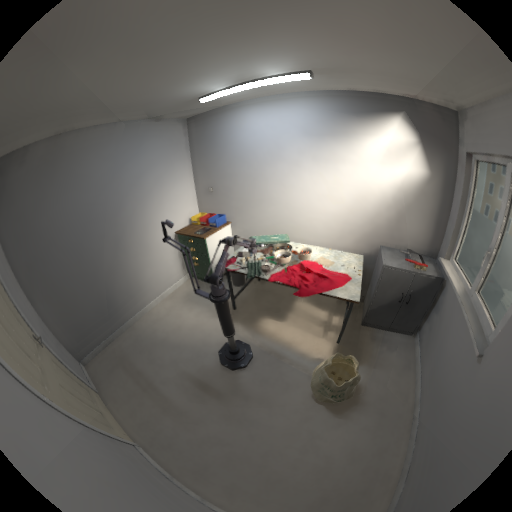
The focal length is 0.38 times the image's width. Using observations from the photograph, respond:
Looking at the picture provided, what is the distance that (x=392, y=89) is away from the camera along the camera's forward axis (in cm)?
97.2

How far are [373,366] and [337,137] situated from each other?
2425 millimetres

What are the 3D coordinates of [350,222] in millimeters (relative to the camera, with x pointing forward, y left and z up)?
(2011, -1082, 384)

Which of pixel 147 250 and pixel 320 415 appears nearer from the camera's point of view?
pixel 320 415

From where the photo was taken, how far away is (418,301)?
1515 millimetres

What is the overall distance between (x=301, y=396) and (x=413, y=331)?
156.3 centimetres

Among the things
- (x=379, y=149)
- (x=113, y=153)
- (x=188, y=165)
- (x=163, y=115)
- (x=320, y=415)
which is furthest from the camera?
(x=188, y=165)

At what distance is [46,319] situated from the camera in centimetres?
112.7

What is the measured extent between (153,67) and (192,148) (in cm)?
195.1

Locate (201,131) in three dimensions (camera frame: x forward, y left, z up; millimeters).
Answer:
(2337, 794, 1814)

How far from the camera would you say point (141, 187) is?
2.08 m

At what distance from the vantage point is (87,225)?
1.54 meters

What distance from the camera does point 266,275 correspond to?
1883mm

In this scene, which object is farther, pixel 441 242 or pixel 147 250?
pixel 147 250

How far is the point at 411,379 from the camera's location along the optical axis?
1251mm

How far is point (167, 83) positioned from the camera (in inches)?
39.03

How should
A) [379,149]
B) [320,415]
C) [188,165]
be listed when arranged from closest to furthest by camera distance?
[320,415], [379,149], [188,165]

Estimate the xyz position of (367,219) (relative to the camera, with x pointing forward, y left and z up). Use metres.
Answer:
(1.889, -1.247, 0.408)

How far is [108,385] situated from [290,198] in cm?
313.8

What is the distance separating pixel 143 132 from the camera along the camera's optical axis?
1830mm

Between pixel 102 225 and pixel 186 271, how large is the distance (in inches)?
64.74

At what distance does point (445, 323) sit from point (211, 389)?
2336mm

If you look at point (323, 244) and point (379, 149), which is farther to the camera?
point (323, 244)
